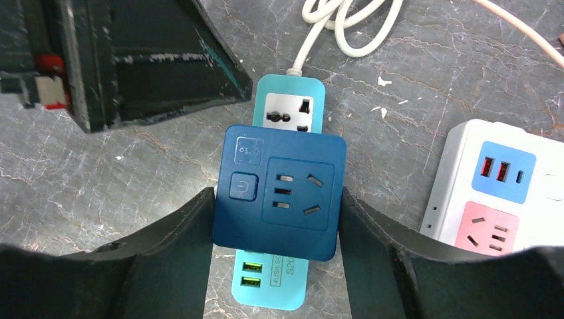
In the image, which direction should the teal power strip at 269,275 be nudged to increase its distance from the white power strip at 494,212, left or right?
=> Left.
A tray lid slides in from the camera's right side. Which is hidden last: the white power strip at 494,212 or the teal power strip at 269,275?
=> The teal power strip.
